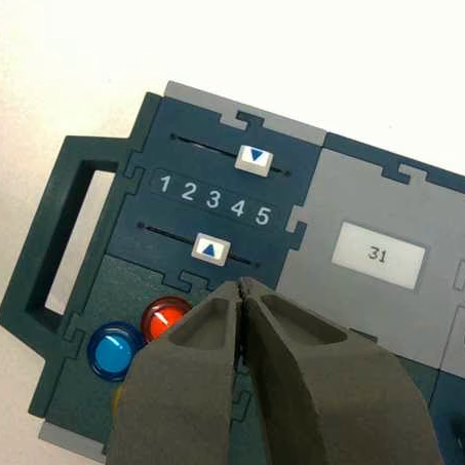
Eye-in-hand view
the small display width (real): 1 in
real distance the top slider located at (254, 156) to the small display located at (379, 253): 4 in
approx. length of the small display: 2 in
